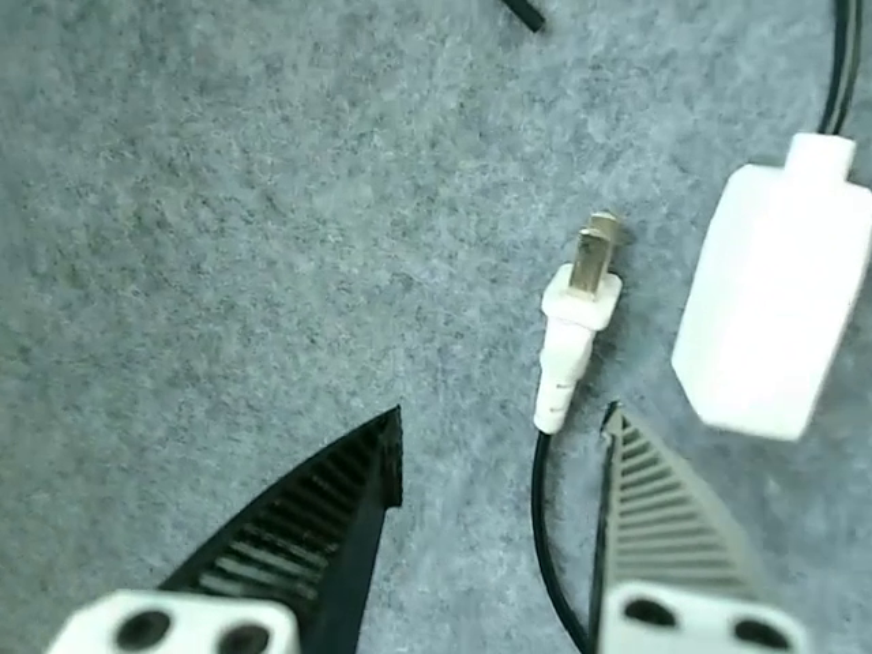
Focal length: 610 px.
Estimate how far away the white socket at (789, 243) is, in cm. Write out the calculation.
Physical size ≈ 5.6 cm
Edge pixels: (727, 428), (825, 136)
Size in the image = √((825 − 727)² + (428 − 136)²) = 308 px
Distance from the camera = focal length × physical size / size in the image = 610 × 5.6 / 308 = 11.1 cm
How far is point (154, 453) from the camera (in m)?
0.20
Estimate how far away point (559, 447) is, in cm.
16.3
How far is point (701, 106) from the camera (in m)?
0.13
